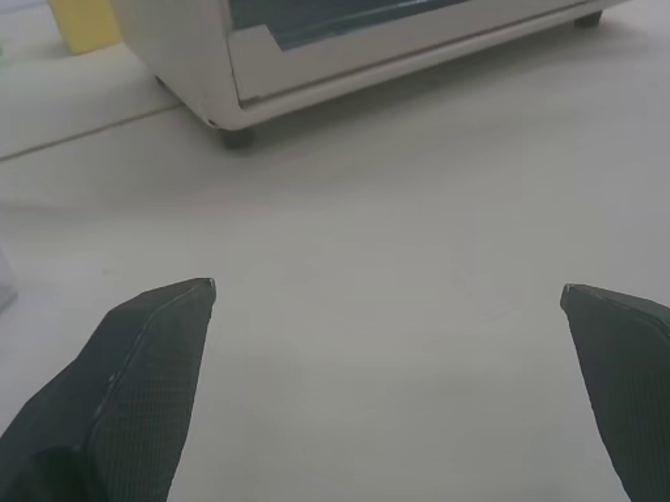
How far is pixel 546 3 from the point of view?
271 mm

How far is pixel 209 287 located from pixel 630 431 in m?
0.076

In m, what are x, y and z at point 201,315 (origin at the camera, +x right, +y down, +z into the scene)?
(-0.025, 0.012, 0.096)

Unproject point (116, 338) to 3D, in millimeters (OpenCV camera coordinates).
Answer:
(-30, 12, 71)

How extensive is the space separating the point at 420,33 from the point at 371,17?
0.025 m

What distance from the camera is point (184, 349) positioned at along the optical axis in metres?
0.086

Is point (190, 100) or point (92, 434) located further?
point (190, 100)

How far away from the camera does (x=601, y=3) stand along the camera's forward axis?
290 mm

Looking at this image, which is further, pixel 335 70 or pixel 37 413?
pixel 335 70

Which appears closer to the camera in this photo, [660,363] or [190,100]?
[660,363]

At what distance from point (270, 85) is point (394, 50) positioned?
0.062 meters

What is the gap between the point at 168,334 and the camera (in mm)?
80

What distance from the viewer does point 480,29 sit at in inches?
10.23

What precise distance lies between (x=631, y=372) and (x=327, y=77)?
0.647 ft

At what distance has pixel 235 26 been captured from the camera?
8.23 inches

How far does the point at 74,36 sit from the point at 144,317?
0.415 metres

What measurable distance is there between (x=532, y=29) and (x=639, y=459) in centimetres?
25.9

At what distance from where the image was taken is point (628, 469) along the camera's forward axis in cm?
7.5

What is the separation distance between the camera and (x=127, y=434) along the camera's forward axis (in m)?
0.065

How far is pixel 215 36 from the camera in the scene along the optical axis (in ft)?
0.678

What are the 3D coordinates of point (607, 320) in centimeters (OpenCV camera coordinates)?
(4.6, 1.2, 8.4)
